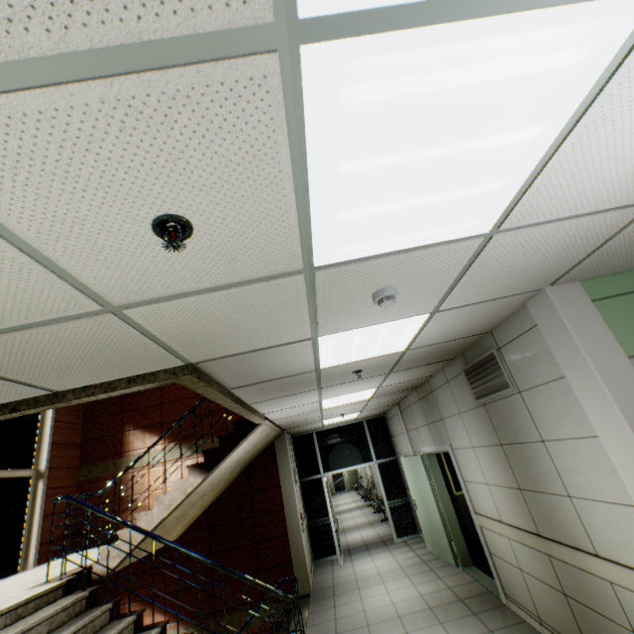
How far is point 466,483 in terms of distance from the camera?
5098 millimetres

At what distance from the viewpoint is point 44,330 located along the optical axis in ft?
5.31

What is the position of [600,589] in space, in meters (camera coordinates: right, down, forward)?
(2.49, 2.39, 2.78)

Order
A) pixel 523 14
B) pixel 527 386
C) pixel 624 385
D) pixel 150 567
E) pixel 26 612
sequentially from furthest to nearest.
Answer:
pixel 150 567 → pixel 26 612 → pixel 527 386 → pixel 624 385 → pixel 523 14

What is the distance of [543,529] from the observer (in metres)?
3.39

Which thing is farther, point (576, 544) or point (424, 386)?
point (424, 386)

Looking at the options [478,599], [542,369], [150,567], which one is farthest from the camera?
[150,567]

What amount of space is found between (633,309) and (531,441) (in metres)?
1.56

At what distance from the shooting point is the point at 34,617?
10.9 ft

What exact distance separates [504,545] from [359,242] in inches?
196

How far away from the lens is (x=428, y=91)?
926mm

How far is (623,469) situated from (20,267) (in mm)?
3749

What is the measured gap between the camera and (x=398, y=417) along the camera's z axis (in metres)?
8.40

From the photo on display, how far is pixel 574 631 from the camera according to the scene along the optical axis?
3246 mm

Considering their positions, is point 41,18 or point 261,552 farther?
point 261,552

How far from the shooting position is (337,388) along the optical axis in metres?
4.67

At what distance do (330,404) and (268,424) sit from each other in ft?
3.93

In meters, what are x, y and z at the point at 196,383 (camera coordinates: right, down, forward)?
(-1.02, 0.57, 2.69)

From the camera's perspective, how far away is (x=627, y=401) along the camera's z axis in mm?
2270

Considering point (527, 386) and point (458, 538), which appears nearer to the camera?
point (527, 386)

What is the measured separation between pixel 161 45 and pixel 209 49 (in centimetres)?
10

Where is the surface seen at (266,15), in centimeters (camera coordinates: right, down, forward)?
(-11, -66, 69)

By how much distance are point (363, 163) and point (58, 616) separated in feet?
17.7
